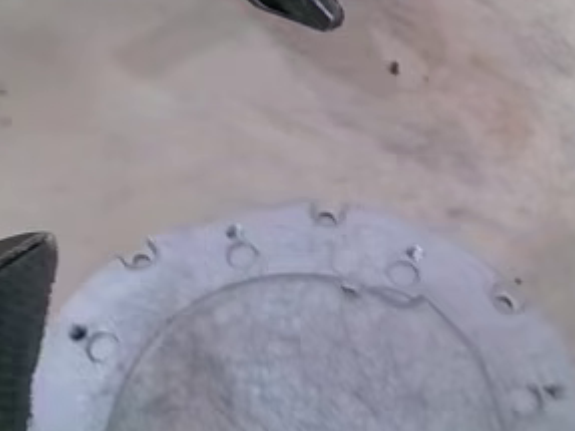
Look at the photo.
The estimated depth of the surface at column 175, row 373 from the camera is 12.3 centimeters.
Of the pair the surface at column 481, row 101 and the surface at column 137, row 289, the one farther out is the surface at column 481, row 101.
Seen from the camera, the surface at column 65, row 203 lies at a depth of 18.0 centimeters.
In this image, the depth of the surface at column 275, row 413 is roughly 12.1 centimeters.
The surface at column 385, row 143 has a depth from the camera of 18.8 centimeters.
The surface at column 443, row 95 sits 19.5 centimeters from the camera.
